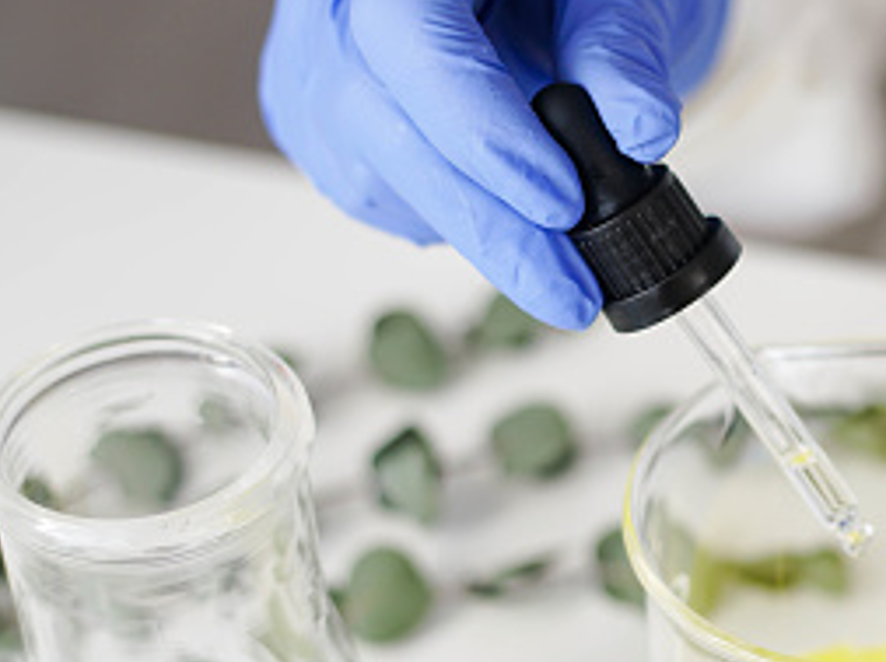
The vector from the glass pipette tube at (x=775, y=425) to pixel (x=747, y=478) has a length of one inch.
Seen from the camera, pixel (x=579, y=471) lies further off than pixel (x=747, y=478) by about three inches.
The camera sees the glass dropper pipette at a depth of seventeen inches.
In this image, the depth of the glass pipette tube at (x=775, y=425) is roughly eighteen inches.
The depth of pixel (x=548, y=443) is twenty-two inches.
